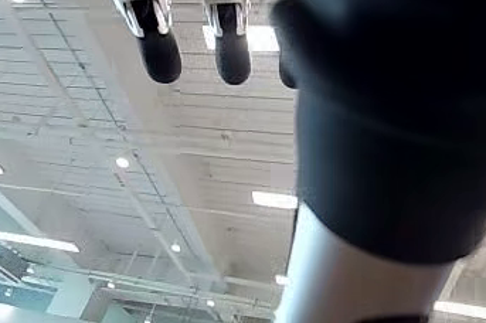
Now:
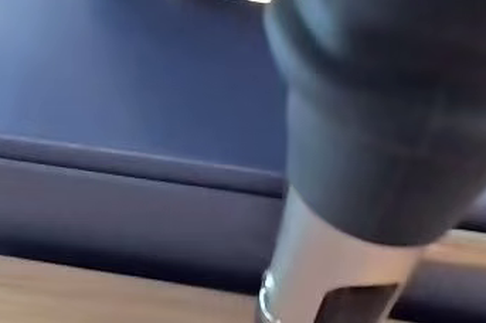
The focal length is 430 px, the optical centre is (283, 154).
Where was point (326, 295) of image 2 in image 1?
on the gripper
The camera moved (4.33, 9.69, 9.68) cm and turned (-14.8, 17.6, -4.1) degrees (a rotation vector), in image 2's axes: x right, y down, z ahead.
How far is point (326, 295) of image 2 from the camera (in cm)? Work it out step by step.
Match in image 1: it moves with the camera, so can't triangulate
Depth by eye ≈ 6.0 cm
